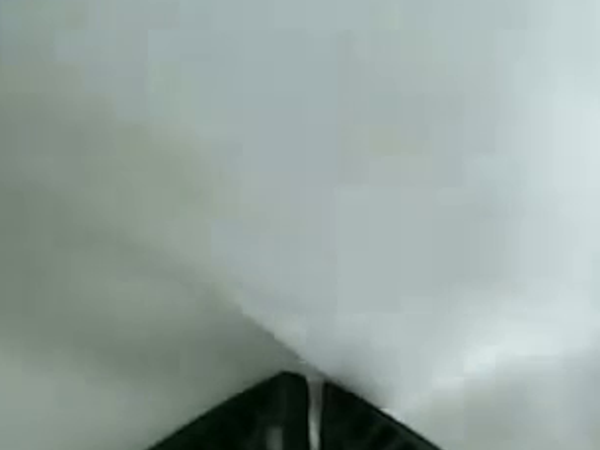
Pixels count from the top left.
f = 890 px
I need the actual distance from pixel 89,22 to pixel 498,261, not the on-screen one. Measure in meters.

About 0.067 m.

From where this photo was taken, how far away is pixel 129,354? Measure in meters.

About 0.148 m.

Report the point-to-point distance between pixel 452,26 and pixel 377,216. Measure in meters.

About 0.030 m.

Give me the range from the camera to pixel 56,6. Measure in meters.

About 0.121 m.

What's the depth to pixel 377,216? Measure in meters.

About 0.131 m.

